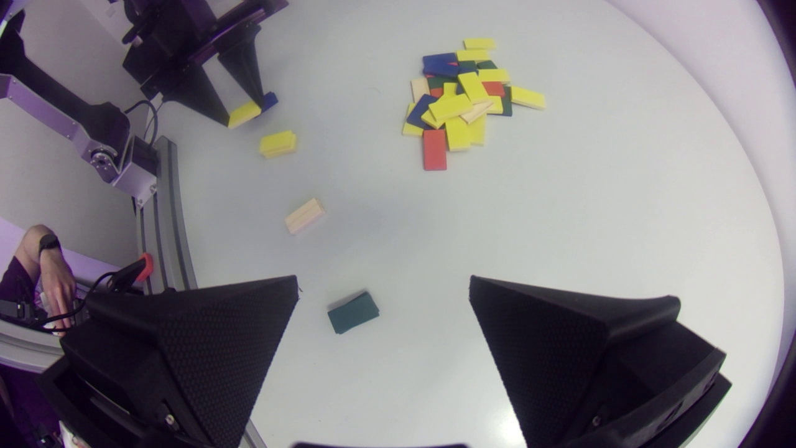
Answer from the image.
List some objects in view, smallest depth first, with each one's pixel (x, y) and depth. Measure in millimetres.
- dark green block: [362, 308]; 232 mm
- red block: [434, 141]; 274 mm
- red block: [495, 88]; 281 mm

